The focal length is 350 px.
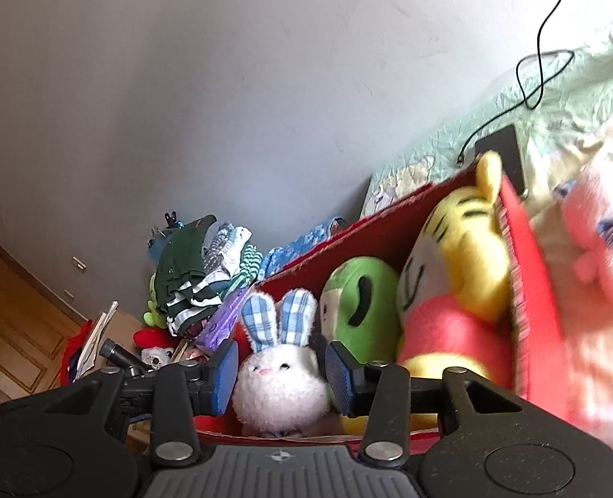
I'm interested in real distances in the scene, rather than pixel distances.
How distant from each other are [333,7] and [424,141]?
302 millimetres

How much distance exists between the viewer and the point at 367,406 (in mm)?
95

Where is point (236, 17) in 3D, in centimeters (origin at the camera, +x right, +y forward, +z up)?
(-12.7, 57.8, 44.7)

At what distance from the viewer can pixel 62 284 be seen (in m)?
1.885

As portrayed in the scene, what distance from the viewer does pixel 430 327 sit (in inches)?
7.09

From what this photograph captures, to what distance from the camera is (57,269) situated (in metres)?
1.744

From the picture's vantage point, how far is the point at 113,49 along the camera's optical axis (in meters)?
0.677

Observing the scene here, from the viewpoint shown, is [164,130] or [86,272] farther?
[86,272]

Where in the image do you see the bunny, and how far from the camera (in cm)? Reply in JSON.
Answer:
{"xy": [280, 380], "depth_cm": 25.0}

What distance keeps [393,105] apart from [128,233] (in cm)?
102.8

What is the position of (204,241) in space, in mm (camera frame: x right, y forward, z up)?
(-234, 805, 18)

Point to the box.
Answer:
(534, 313)

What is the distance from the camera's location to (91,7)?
594 millimetres

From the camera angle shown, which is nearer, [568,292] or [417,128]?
[568,292]

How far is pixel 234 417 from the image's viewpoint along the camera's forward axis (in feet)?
1.048

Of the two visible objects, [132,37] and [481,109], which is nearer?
[481,109]

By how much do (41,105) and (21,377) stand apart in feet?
6.349

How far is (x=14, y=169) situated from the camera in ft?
3.779

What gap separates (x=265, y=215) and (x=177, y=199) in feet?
0.917
